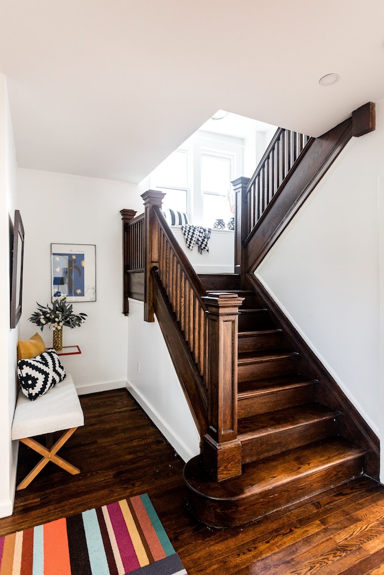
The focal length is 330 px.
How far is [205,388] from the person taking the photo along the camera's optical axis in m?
2.26

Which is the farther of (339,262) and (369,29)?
(339,262)

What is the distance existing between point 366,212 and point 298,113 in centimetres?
90

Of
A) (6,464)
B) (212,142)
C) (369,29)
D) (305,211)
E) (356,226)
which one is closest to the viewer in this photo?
(369,29)

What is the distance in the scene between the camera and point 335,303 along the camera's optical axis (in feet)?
8.82

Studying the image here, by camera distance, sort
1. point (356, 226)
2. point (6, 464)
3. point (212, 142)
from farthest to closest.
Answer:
1. point (212, 142)
2. point (356, 226)
3. point (6, 464)

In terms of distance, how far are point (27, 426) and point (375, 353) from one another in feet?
8.16

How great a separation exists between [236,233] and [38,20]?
275cm

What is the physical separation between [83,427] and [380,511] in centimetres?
250

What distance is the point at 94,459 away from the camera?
264 cm

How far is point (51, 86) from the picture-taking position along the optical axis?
2.20 meters

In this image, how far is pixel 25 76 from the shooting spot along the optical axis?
2086 mm

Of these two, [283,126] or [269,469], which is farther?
[283,126]

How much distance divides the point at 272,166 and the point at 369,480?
2894 mm

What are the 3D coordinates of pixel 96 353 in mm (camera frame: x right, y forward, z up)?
(-1198, 4133, -823)

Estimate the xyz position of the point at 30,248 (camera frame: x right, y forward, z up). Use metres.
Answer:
(-1.83, 3.74, 0.44)

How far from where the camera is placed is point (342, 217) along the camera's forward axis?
8.61ft

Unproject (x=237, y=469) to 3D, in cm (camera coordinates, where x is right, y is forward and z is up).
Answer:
(29, 208, -115)

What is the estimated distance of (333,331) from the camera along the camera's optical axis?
107 inches

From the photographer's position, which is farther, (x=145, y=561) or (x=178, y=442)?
(x=178, y=442)

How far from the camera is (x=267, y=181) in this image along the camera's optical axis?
351 centimetres

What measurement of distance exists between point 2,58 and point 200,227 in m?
2.86

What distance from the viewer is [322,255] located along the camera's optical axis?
2799 mm
